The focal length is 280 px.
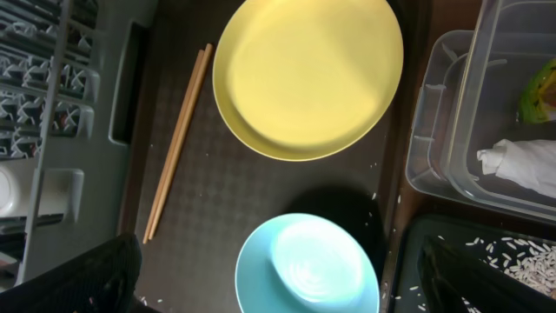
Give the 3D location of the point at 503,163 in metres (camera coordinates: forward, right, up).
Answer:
(0.205, 0.168, -0.006)

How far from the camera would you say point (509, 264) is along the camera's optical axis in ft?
0.71

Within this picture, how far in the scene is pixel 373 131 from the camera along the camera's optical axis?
0.26 metres

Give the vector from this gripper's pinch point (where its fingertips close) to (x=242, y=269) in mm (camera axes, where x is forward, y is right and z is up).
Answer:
(155, -29, -66)

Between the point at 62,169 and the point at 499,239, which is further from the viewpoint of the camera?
the point at 62,169

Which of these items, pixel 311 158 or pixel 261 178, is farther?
pixel 261 178

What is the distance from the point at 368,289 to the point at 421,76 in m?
0.19

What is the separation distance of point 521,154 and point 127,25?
1.335 ft

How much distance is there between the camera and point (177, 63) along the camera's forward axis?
1.124ft

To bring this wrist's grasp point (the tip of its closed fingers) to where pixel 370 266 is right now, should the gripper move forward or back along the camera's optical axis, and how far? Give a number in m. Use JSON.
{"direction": "forward", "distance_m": 0.114}

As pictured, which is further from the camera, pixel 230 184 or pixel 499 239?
pixel 230 184

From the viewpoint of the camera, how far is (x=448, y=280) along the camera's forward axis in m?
0.08

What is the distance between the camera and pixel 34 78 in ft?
1.35

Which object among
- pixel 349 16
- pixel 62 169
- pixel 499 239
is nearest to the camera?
pixel 499 239

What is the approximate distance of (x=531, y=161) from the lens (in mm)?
198

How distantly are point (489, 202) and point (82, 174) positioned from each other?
1.201 ft

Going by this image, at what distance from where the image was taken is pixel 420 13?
251 mm

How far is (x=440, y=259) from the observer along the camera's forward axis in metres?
0.08

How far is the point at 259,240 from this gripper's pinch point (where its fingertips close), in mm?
170

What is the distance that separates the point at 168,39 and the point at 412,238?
34.8 cm

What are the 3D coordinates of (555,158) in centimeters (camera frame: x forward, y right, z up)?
(19.3, 19.3, -0.2)

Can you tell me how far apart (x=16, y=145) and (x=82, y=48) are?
0.775 feet

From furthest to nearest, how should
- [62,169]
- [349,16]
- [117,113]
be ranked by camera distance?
1. [117,113]
2. [62,169]
3. [349,16]

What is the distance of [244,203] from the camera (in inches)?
11.84

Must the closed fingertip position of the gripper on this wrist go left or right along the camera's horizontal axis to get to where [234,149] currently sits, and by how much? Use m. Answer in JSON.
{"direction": "left", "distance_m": 0.045}

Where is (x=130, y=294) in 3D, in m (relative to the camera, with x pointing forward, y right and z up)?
(0.092, -0.048, -0.046)

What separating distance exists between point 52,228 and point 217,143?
0.19 metres
